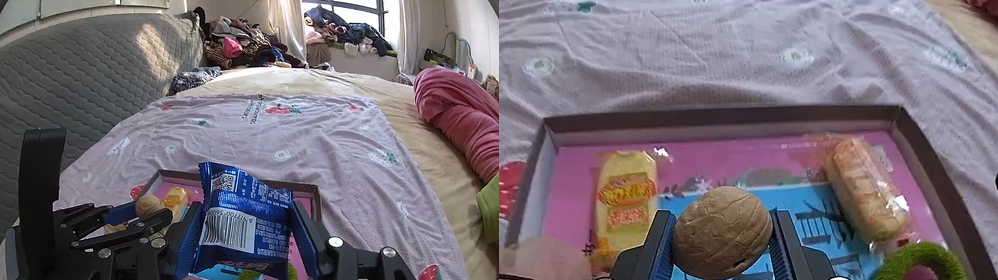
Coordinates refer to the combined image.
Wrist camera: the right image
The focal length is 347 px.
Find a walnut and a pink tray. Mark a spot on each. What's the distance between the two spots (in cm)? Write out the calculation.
Walnut: at (721, 232), depth ≈ 10.1 cm
Pink tray: at (927, 165), depth ≈ 24.9 cm
Offset in the image plane ≈ 16.5 cm
Depth offset = 24.9 − 10.1 = 14.8 cm
Distance = √(offset in the image plane² + depth offset²) = √(16.5² + 14.8²) = 22.2 cm
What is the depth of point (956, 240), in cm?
20.6
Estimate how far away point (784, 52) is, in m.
0.36
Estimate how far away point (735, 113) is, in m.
0.27
